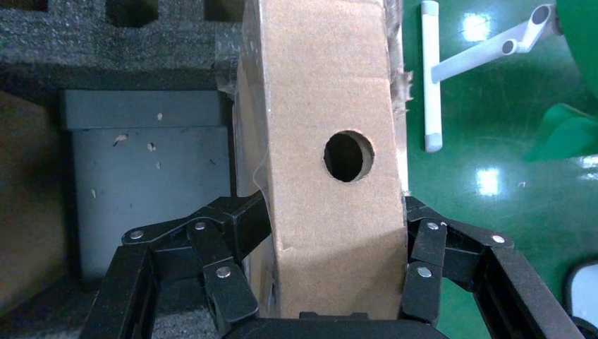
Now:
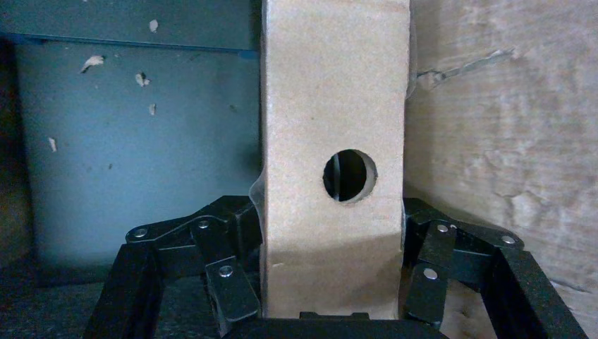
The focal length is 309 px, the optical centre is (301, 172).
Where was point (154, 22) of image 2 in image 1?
[160, 114]
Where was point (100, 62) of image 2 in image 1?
[124, 138]
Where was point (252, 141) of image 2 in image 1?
[226, 184]
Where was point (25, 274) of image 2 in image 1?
[73, 283]
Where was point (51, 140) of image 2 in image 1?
[93, 190]
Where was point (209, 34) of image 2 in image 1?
[193, 117]
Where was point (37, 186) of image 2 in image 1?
[82, 222]
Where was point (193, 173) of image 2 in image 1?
[186, 206]
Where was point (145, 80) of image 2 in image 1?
[153, 147]
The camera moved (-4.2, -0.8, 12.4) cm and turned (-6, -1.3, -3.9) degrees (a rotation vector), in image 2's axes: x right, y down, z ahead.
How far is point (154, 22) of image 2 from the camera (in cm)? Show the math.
Match in image 1: (160, 114)
Lens distortion: small
Without the rotation = (160, 114) rotated by (6, 1.3, 3.9) degrees = (170, 71)
Disparity in y = 71 - 22 = 49 px
Pixels from centre = 71 - 172 = -101 px
Depth = (focal length × move down - pixels from centre × move ahead) / disparity = (309 × (-0.8) - (-101) × 12.4) / 49 = (-247.2 - (-1252.4)) / 49 = 1005.2 / 49 = 20.5 cm
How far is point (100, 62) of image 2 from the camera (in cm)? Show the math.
Match in image 1: (124, 138)
Lens distortion: small
Without the rotation = (124, 138) rotated by (6, 1.3, 3.9) degrees = (134, 94)
Disparity in x = 134 - 100 = 34 px
Pixels from centre = 134 - 301 = -167 px
Depth = (focal length × move right - pixels from centre × move ahead) / disparity = (309 × (-4.2) - (-167) × 12.4) / 34 = (-1297.8 - (-2070.8)) / 34 = 773 / 34 = 22.7 cm
